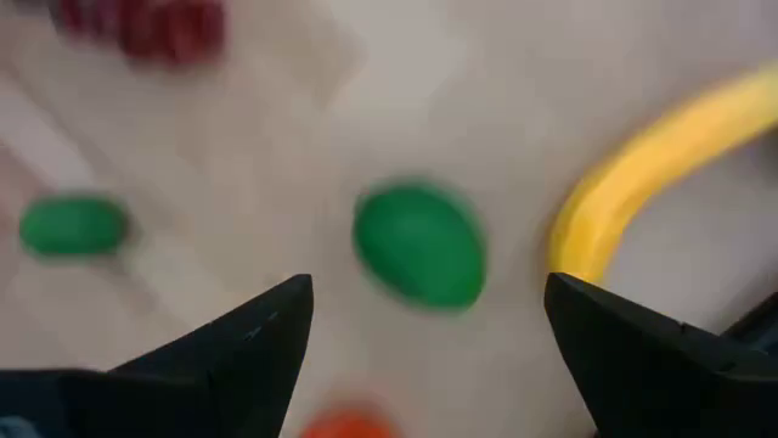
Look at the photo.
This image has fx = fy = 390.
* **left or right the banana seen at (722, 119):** right
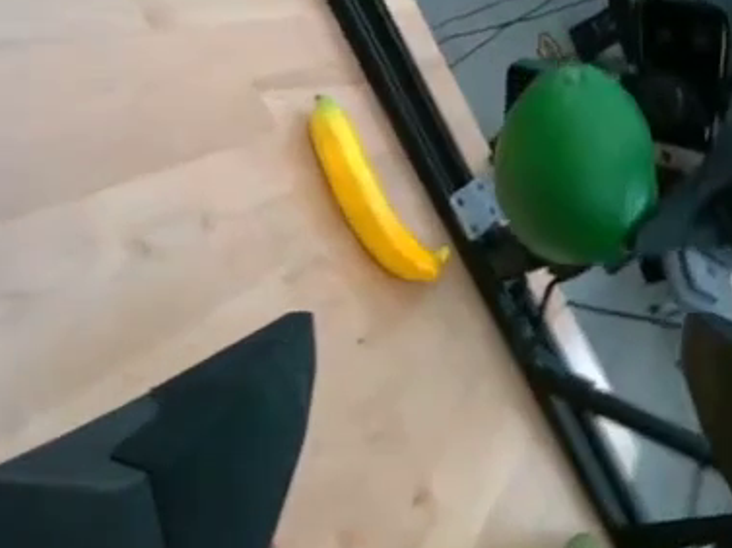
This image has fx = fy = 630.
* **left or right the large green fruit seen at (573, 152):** right
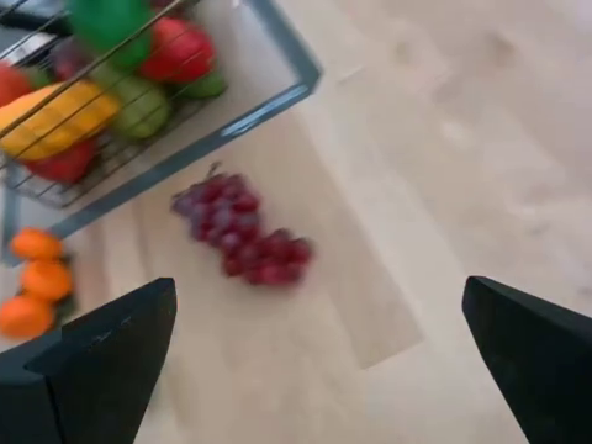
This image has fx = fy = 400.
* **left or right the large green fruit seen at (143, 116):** left
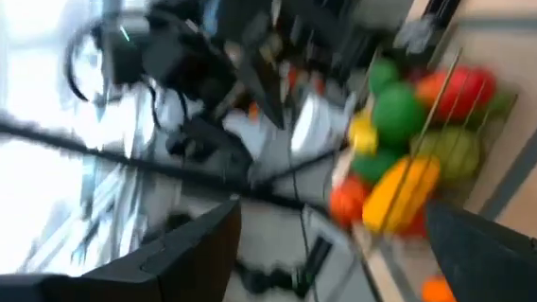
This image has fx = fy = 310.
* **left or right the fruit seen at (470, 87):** right
